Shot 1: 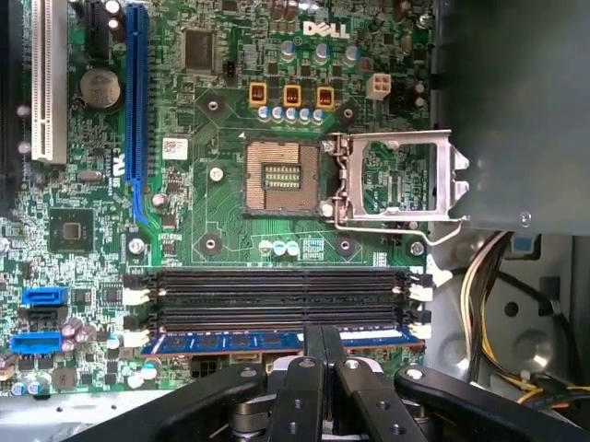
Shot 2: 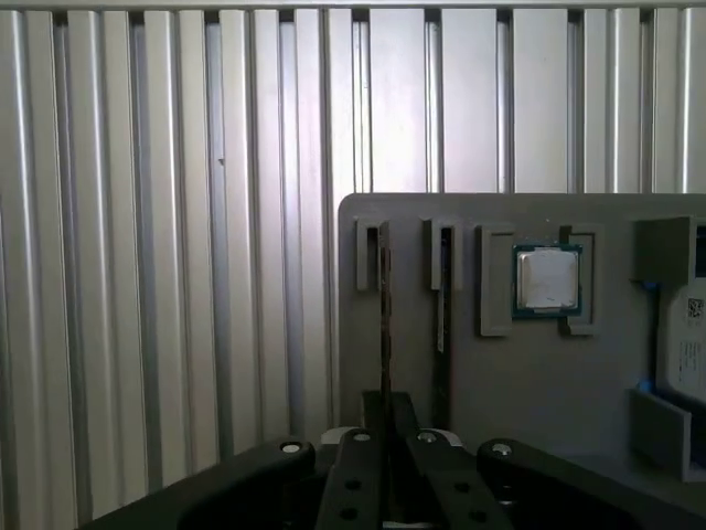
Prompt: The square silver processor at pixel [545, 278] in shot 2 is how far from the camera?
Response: roughly 22.0 centimeters

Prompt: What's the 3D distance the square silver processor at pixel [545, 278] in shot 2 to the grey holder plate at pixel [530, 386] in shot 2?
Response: roughly 6.0 centimeters

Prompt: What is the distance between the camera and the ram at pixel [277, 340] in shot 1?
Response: roughly 18.4 centimeters

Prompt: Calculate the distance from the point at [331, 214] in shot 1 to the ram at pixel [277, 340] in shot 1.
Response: roughly 7.4 centimeters

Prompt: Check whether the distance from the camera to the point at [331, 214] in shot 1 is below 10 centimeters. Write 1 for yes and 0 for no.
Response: 0

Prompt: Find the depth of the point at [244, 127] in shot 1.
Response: roughly 19.9 centimeters

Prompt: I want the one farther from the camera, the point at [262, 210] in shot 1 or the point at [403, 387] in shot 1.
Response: the point at [262, 210] in shot 1

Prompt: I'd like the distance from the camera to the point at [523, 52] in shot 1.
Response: roughly 15.2 centimeters

